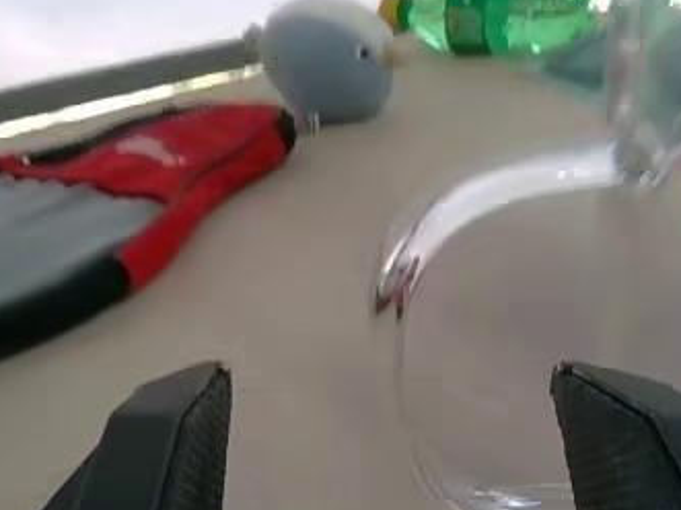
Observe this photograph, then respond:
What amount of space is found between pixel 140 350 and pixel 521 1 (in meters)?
0.438

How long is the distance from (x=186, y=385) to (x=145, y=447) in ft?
0.048

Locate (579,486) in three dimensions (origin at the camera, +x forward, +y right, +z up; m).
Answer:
(0.100, 0.030, -0.029)

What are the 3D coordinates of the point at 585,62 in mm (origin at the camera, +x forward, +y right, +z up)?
(529, 153, 119)

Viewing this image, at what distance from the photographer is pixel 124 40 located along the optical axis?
747mm

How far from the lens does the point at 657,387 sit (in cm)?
8.6

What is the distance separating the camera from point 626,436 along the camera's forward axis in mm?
80

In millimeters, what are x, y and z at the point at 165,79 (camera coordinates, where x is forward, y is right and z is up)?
(764, -161, 160)

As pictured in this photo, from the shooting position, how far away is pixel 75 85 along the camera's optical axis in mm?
722

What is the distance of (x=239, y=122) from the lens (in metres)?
0.425

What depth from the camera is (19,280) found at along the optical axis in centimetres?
28.0

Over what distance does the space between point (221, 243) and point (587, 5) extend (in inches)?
14.75

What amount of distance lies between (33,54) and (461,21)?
36.2cm

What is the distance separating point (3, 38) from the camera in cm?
69.2

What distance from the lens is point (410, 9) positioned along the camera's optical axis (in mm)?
643

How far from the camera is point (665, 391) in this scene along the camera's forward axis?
0.084 m

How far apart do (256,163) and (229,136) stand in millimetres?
20

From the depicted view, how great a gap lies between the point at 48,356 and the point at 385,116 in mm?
289
